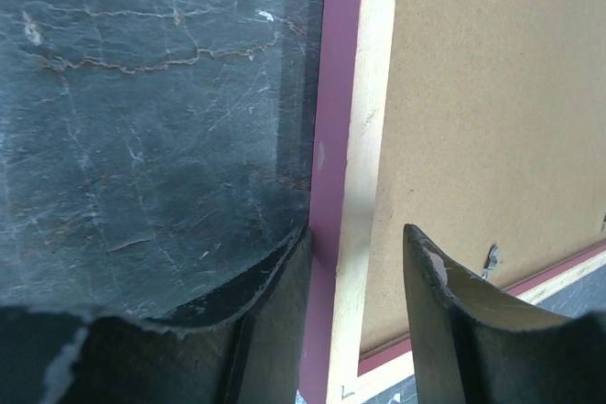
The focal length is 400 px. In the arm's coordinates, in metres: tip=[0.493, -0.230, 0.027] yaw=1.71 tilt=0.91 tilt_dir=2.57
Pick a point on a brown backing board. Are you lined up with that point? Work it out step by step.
Brown backing board: at (535, 47)
Where the gripper would land if it went straight down: (355, 235)
Offset right in the picture ≈ 0.135 m
Offset up in the picture ≈ 0.076 m
Picture right, in the arm's axes = (cos(yaw), sin(yaw)) = (cos(1.71), sin(1.71)) = (-0.139, 0.990)
Picture up, in the arm's axes = (-sin(yaw), cos(yaw)) = (-0.990, -0.139)
Move = offset right * picture right + offset up * picture up = 0.135 * (-0.139, 0.990) + 0.076 * (-0.990, -0.139) = (-0.094, 0.123) m
Target = tip + move = (0.493, -0.230) + (-0.094, 0.123) = (0.399, -0.107) m
Length of the move = sqrt((-0.094)^2 + 0.123^2) = 0.155 m
Lined up (within 0.02 m)? 0.155 >= 0.02, so no
